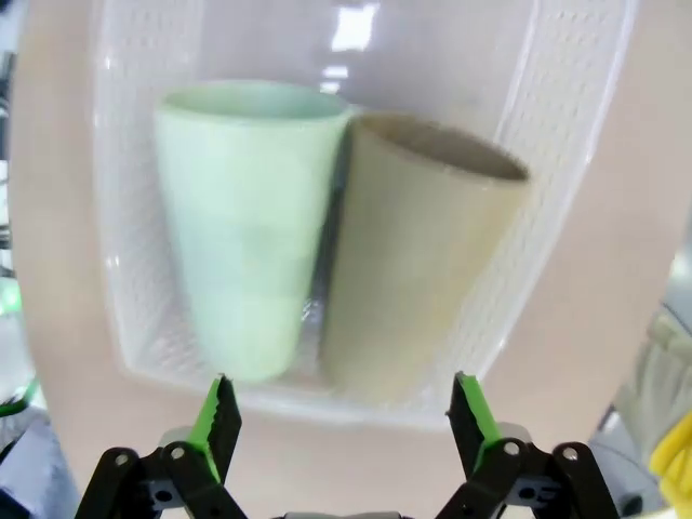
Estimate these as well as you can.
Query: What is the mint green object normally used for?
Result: Holding drinks
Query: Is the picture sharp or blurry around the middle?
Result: Somewhat blurry
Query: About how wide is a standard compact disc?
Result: A standard compact disc is about 12 centimetres across.
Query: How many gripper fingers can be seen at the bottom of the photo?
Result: Two
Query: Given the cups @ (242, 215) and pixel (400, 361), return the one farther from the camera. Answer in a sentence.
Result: Pixel (400, 361), it's more distant.
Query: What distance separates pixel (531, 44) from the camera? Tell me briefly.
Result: Estimated at 0.210 meters.
